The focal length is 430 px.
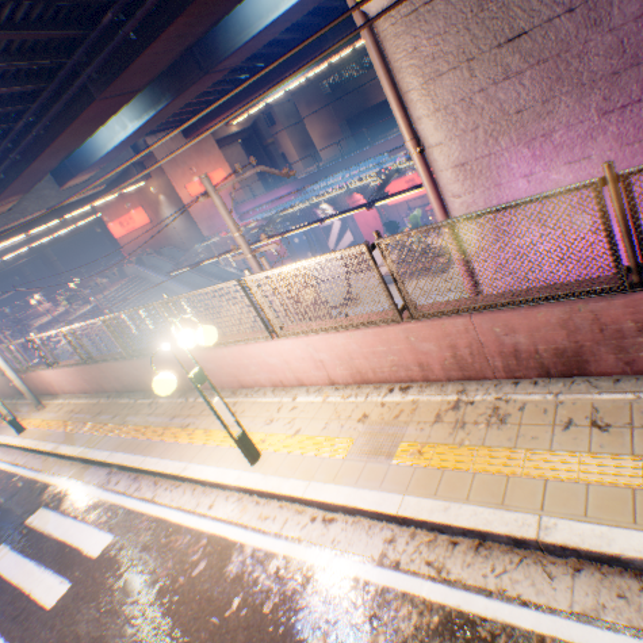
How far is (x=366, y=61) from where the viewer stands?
45808mm

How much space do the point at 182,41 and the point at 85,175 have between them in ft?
61.8

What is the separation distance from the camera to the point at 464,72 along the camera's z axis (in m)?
4.99

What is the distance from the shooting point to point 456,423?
525cm

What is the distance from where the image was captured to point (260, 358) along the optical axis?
7873 millimetres

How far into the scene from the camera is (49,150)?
1789cm

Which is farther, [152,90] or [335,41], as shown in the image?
[335,41]

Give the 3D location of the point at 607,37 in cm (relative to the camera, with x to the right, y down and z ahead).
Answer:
(300, -298, 414)

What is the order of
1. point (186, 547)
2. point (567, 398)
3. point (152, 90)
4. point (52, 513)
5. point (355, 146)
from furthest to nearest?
point (355, 146)
point (152, 90)
point (52, 513)
point (186, 547)
point (567, 398)

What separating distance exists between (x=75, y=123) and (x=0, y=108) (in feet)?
7.79

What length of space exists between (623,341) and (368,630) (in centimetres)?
366

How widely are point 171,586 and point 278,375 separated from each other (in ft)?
10.9

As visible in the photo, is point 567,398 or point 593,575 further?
point 567,398

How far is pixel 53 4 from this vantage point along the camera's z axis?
1107cm

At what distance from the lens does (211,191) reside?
9.05 meters

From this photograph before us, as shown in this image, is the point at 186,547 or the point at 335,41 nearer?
the point at 186,547

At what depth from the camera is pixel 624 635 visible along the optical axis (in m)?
3.13

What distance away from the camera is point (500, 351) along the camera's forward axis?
17.0ft

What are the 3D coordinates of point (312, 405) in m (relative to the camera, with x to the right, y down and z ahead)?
(-0.13, 1.31, 7.14)

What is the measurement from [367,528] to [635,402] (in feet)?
10.0

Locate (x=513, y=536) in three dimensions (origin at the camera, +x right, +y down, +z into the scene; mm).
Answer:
(1673, 1842, 3863)

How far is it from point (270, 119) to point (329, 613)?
59670mm

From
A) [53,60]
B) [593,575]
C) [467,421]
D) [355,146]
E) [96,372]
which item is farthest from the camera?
[355,146]
